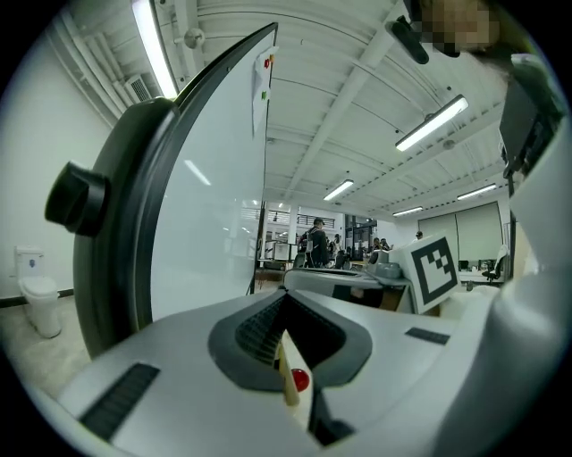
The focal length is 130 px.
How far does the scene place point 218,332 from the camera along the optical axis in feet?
0.159

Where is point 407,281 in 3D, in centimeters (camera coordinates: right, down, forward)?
(11.7, 5.3, 9.9)

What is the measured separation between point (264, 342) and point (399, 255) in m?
0.154

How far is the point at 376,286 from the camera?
11.4 centimetres

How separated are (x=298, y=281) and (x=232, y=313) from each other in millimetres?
93

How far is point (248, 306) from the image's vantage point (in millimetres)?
75

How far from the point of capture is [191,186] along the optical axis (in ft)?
0.373

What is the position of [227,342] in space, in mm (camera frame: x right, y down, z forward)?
(-24, 48, 43)

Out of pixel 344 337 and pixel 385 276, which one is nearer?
pixel 344 337

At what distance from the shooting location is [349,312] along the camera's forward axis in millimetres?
66

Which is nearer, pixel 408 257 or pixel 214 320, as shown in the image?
pixel 214 320

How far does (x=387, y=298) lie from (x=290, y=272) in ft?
0.360

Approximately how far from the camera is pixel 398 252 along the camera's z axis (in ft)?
0.407

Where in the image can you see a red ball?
(299, 380)

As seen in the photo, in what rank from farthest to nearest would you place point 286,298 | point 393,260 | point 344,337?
point 393,260 → point 286,298 → point 344,337

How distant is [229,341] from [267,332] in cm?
4.2

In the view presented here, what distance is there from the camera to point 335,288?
0.416 feet

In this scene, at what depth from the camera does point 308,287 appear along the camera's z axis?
13.9 cm
